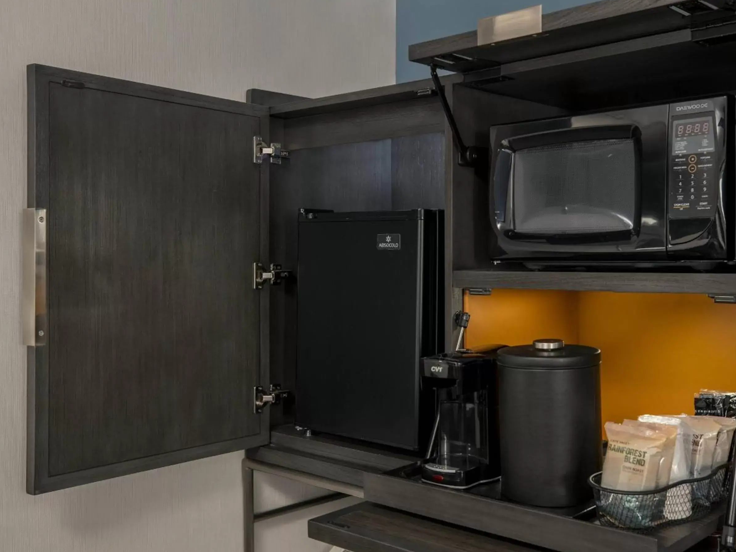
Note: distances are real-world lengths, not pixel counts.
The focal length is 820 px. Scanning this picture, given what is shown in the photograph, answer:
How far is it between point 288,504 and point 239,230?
0.91 metres

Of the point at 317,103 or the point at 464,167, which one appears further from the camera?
the point at 317,103

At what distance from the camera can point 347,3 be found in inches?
106

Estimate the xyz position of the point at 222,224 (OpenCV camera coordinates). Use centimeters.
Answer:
(-37, -13, 209)

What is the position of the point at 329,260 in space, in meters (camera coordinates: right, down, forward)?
(-0.10, -0.04, 2.06)

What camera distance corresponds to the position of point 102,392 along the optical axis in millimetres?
1862

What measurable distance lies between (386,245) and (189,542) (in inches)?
39.9

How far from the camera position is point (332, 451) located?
6.81 ft

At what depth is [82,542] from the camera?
6.72 feet

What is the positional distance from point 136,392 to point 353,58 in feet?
4.47

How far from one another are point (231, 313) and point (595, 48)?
112 cm

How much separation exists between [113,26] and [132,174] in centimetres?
44

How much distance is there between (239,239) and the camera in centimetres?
214

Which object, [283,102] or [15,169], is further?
[283,102]

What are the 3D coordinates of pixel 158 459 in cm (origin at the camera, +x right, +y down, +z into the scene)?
(-50, 44, 197)

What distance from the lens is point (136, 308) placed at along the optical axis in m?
1.92

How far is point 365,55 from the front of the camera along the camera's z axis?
2753 millimetres

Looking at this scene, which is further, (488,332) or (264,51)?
(264,51)

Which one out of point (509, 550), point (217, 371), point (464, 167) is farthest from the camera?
point (217, 371)

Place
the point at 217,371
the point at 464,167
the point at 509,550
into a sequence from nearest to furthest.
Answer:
the point at 509,550 → the point at 464,167 → the point at 217,371

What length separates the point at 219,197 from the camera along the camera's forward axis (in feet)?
6.82

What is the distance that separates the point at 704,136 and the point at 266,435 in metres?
1.39

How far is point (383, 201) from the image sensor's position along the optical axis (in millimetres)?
2682
